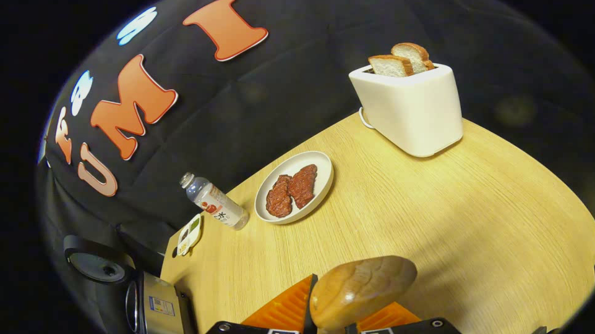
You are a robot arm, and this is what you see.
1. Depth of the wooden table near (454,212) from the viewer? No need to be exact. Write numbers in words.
One hundred ninety-eight millimetres
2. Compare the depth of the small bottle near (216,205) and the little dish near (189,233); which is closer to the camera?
The small bottle
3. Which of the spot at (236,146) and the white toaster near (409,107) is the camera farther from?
The spot at (236,146)
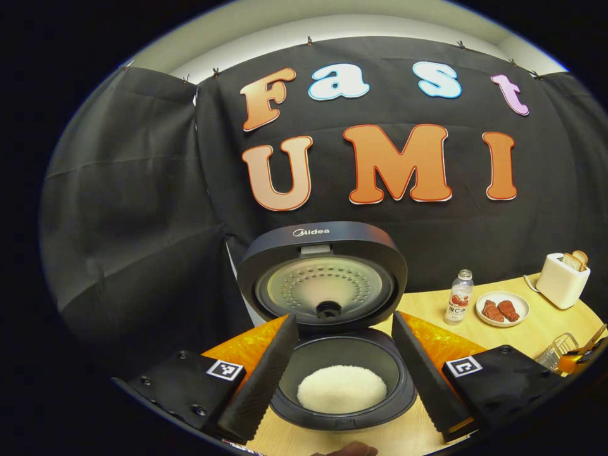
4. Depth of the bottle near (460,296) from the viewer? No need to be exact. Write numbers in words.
Three hundred seventy-nine millimetres
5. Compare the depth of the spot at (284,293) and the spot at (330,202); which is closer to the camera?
The spot at (284,293)
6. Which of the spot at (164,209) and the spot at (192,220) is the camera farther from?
The spot at (192,220)
